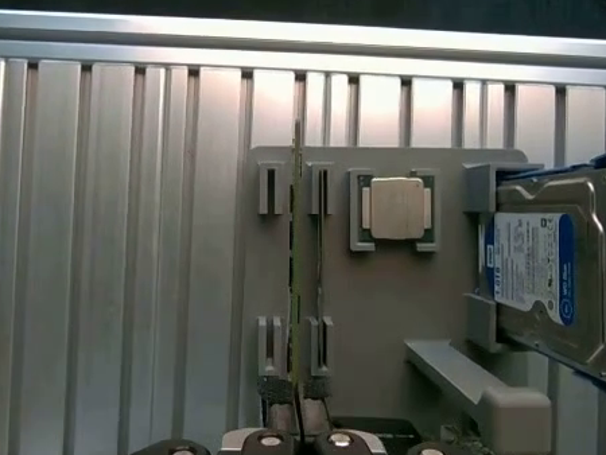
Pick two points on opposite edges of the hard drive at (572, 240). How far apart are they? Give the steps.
True size ≈ 10.2 cm
Edges: (569, 365), (574, 169)
Apparent size = √((574 - 569)² + (365 - 169)²) = 196 px
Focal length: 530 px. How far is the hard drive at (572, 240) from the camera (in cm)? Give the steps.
Depth = focal length × true size / apparent size = 530 × 10.2 / 196 = 27.6 cm
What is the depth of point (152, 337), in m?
0.386
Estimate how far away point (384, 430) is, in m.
0.343
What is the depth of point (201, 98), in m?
0.393
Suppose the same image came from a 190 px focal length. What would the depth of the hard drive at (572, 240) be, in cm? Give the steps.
Depth = focal length × true size / apparent size = 190 × 10.2 / 196 = 9.9 cm
